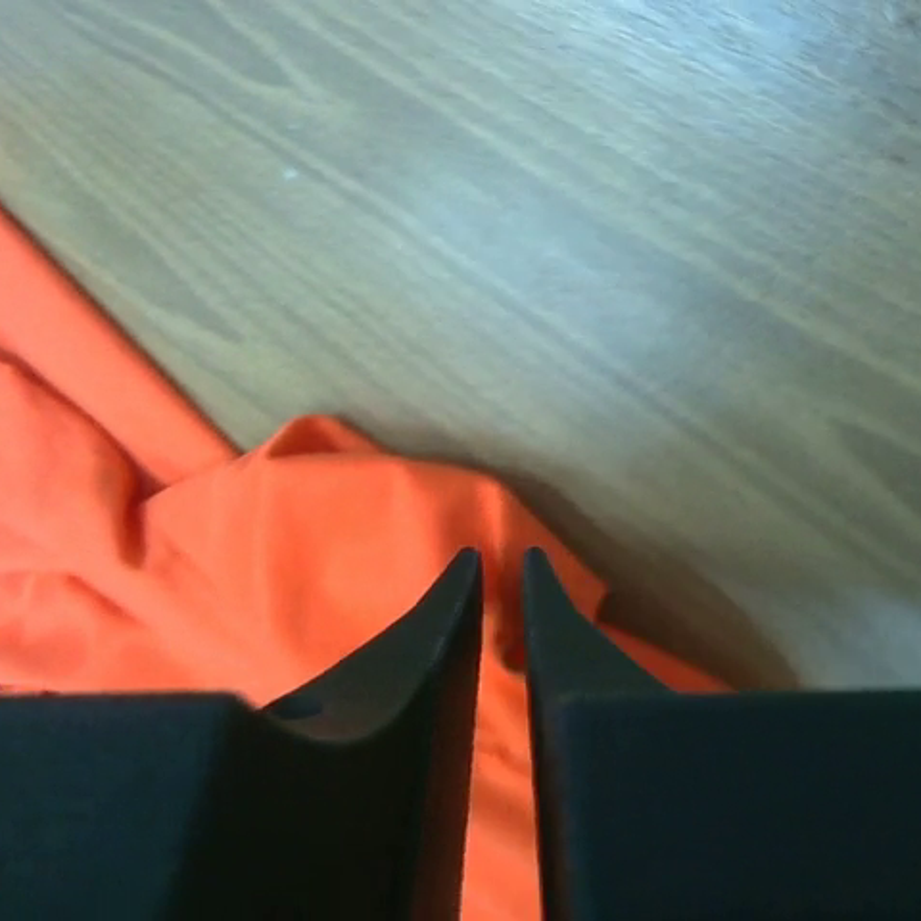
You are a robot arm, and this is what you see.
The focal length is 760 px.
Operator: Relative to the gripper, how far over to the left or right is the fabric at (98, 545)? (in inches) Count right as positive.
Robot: -5.2
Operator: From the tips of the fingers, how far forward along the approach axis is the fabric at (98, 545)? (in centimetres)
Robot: 5.4
